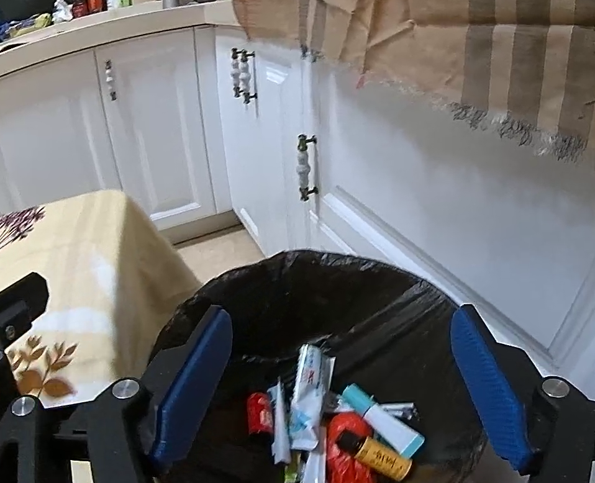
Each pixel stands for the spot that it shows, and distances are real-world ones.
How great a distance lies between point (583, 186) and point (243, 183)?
0.961m

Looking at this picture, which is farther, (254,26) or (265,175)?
(265,175)

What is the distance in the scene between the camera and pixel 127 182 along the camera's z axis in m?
1.114

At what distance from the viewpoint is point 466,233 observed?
14.32 inches

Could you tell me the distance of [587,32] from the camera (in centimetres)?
14.8

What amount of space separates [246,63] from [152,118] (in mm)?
445

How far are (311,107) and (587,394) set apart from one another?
1.777 feet

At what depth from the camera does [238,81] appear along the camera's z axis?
81.6 centimetres

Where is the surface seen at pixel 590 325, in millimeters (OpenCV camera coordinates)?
(244, 77, 249)

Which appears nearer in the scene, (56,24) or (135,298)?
(135,298)

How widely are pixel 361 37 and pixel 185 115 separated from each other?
88.7 cm

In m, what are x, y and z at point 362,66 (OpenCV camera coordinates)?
(0.056, -0.159, 0.318)

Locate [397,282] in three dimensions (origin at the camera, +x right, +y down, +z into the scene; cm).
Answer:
(9.5, 4.0, 35.7)

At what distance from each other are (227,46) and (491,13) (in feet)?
2.727

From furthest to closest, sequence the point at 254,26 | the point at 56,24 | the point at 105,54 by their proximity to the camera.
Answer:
the point at 56,24 → the point at 105,54 → the point at 254,26

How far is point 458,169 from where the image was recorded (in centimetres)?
34.6

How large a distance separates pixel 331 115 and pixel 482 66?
32.6cm

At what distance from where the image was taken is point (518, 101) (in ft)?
0.692

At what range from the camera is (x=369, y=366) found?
0.356 m

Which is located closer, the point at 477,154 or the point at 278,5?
the point at 477,154

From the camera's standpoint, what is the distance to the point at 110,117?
977mm

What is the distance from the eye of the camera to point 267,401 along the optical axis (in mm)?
357

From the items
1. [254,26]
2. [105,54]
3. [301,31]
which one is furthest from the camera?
[105,54]
